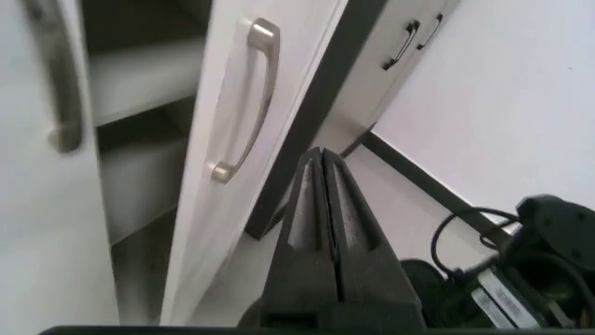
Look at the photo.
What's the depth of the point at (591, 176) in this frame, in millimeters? The camera is separated from the point at (591, 176) by 880 millimeters.
